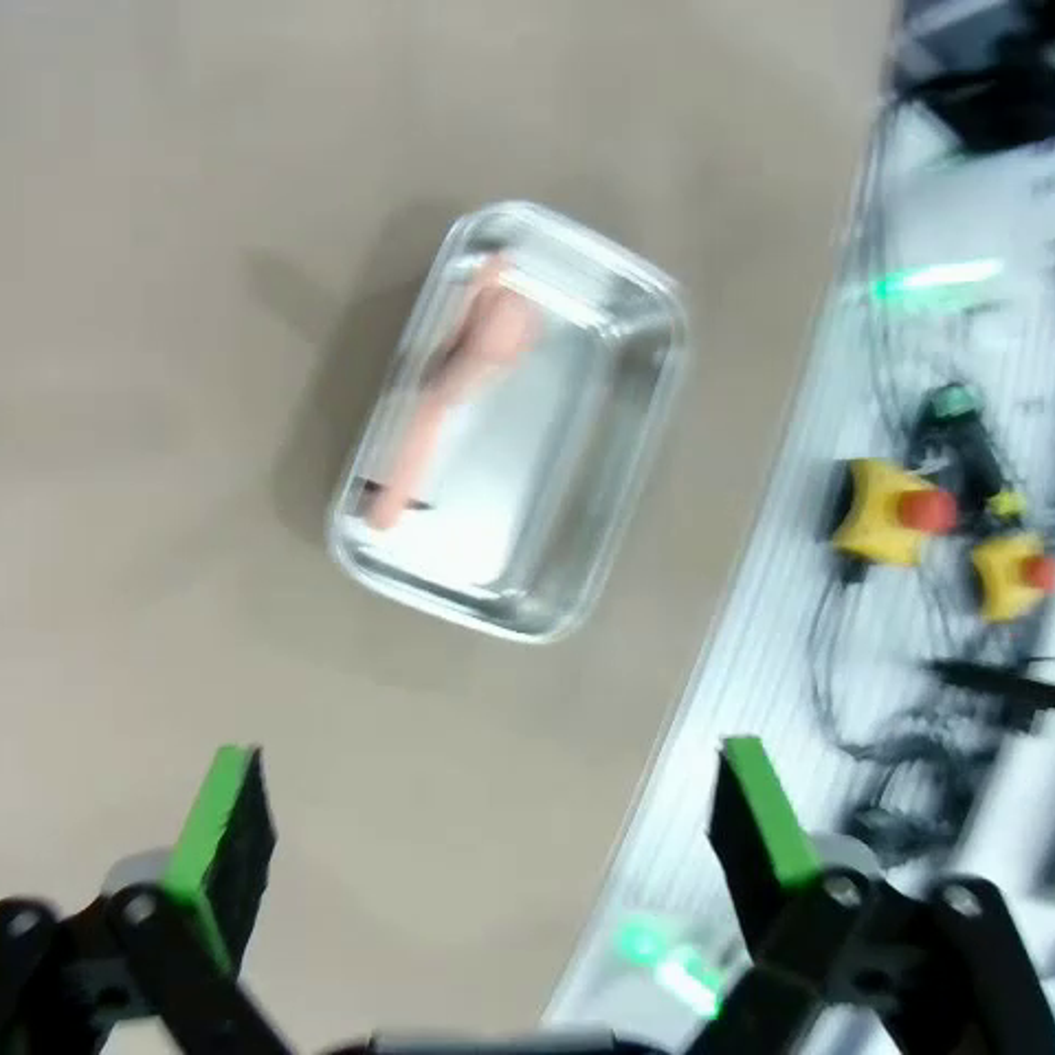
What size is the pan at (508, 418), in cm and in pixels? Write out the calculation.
True span ≈ 19.3 cm
Opposite edges: (437, 616), (594, 232)
Apparent span = √((594 − 437)² + (616 − 232)²) = 415 px
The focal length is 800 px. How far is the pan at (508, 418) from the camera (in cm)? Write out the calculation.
Depth = focal length × true span ÷ apparent span = 800 × 19.3 ÷ 415 = 37.2 cm
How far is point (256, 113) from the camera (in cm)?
35.4
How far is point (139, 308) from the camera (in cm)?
34.8
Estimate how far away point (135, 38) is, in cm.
32.8
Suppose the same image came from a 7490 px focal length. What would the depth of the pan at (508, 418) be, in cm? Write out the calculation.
Depth = focal length × true span ÷ apparent span = 7490 × 19.3 ÷ 415 = 348.3 cm
